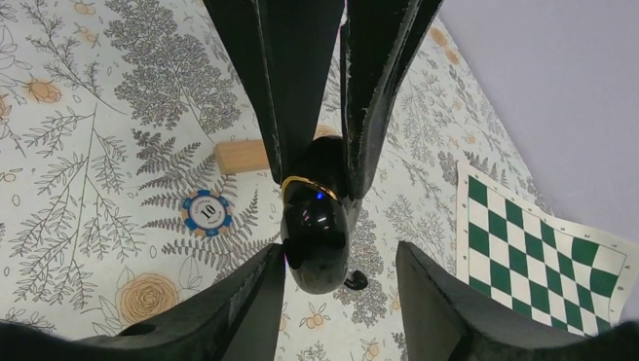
1. Estimate how far from the lens the case seen at (315, 239) is. Reply in plain English.
Approximately 13.1 cm.
2. Estimate how far from the lens the tan block seen at (242, 155) is. Reply in plain English.
Approximately 37.3 cm.
3. Estimate how far from the lens point (86, 55) is. Reply in plain English.
Approximately 35.4 cm.
4. Estimate how far from the lens point (225, 28) is. Reply in plain English.
Approximately 13.3 cm.
5. Estimate how far from the lens point (196, 246) is. Reply in plain English.
Approximately 32.9 cm.
6. Estimate how far from the lens point (109, 81) is. Reply in plain English.
Approximately 35.4 cm.
7. Say the depth of point (224, 293). Reply in plain English.
Depth: 9.8 cm.
